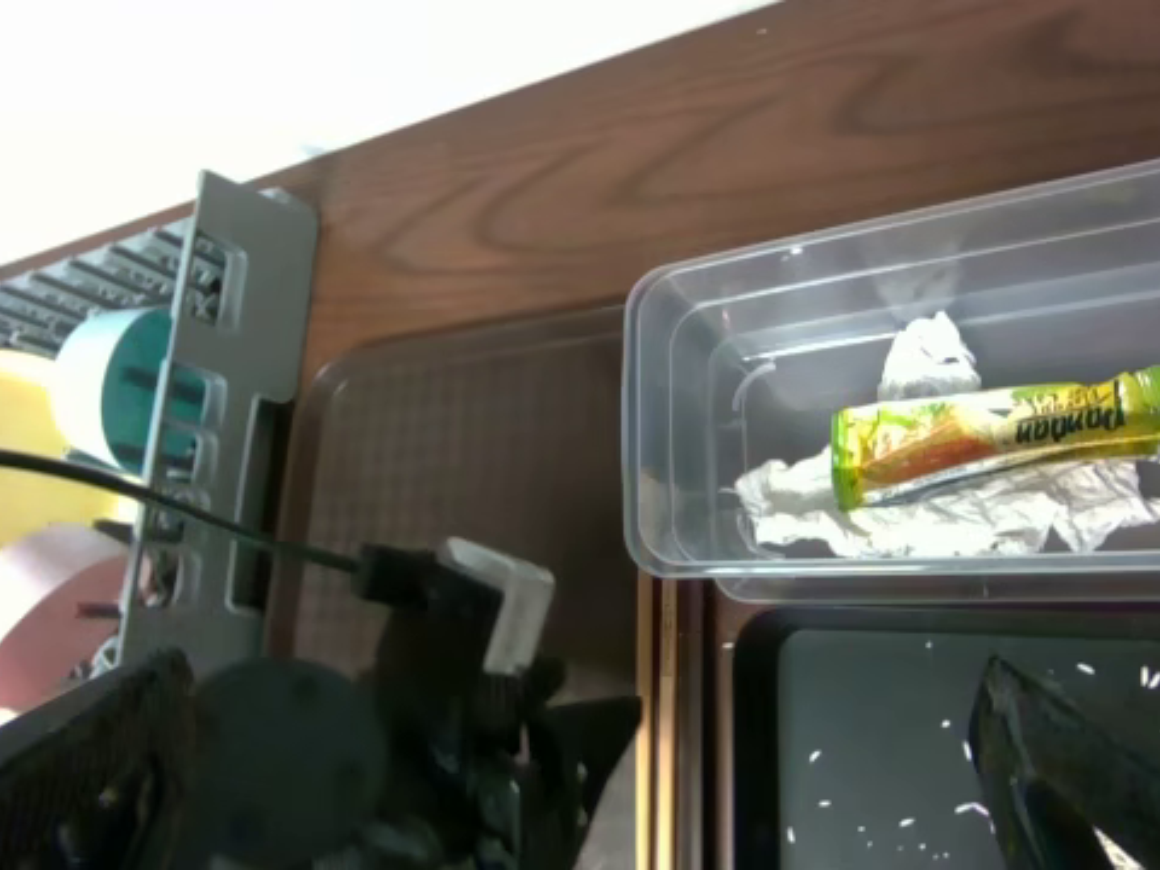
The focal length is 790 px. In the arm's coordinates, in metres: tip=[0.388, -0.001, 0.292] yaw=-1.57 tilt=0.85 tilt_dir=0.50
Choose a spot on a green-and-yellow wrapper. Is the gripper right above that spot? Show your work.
Green-and-yellow wrapper: at (912, 445)
Going straight down, the gripper lands at: (898, 684)
Gap right in the picture ≈ 0.020 m
Gap up in the picture ≈ 0.098 m
Picture right, in the arm's axes = (cos(yaw), sin(yaw)) = (cos(-1.57), sin(-1.57)) = (0.001, -1.000)
Picture up, in the arm's axes = (-sin(yaw), cos(yaw)) = (1.000, 0.001)
Move = gap right × picture right + gap up × picture up = 0.020 × (0.001, -1.000) + 0.098 × (1.000, 0.001) = (0.098, -0.020) m
Goal = tip + move = (0.388, -0.001) + (0.098, -0.020) = (0.486, -0.021) m
Length of the move = √(0.098² + (-0.020)²) = 0.100 m
Lined up (within 0.02 m)? 0.100 ≥ 0.02, so no
